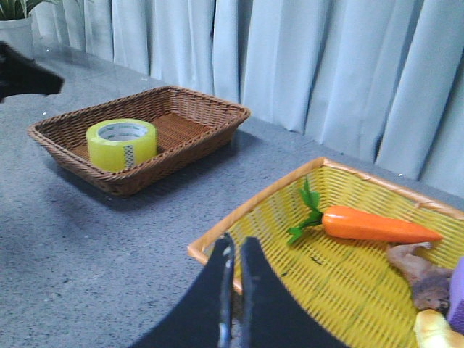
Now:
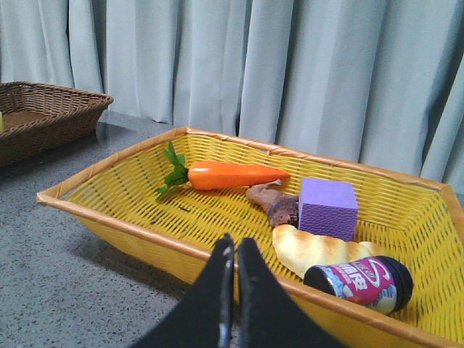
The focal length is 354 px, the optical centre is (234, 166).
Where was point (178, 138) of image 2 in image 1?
[314, 171]
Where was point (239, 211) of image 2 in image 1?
[376, 271]
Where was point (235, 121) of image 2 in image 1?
[376, 142]
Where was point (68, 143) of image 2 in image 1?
[207, 154]
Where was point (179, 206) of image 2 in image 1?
[310, 256]
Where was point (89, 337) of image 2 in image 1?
out of view
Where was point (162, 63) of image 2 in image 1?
[301, 72]
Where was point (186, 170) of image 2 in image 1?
[321, 214]
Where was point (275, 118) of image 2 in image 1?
[426, 146]
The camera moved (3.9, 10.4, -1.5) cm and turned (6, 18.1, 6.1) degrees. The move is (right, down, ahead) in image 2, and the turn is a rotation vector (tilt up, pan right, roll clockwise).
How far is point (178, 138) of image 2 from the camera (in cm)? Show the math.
Match in image 1: (314, 171)
Lens distortion: small
Corrected for the turn = (314, 171) rotated by (-6, -18.1, -6.1) degrees = (203, 206)
Parallax in y = 206 − 138 = 68 px
Pixels from centre = 206 − 166 = 40 px
Depth = (focal length × move down − pixels from centre × move ahead) / parallax = (354 × 10.4 − 40 × (-1.5)) / 68 = (3681.6 − (-60)) / 68 = 3741.6 / 68 = 55.0 cm
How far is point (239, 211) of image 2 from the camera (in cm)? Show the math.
Match in image 1: (376, 271)
Lens distortion: small
Corrected for the turn = (376, 271) rotated by (-6, -18.1, -6.1) degrees = (272, 294)
Parallax in y = 294 − 211 = 83 px
Pixels from centre = 294 − 166 = 128 px
Depth = (focal length × move down − pixels from centre × move ahead) / parallax = (354 × 10.4 − 128 × (-1.5)) / 83 = (3681.6 − (-192)) / 83 = 3873.6 / 83 = 46.7 cm
